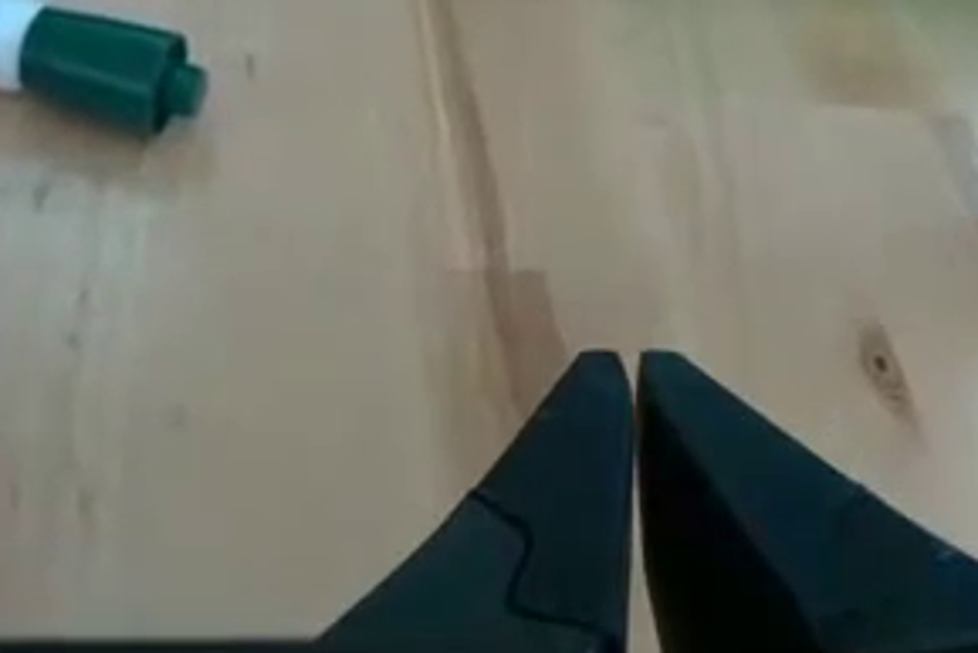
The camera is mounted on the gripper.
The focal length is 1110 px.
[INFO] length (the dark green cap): 2.9cm
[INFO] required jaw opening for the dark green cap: 1.6cm
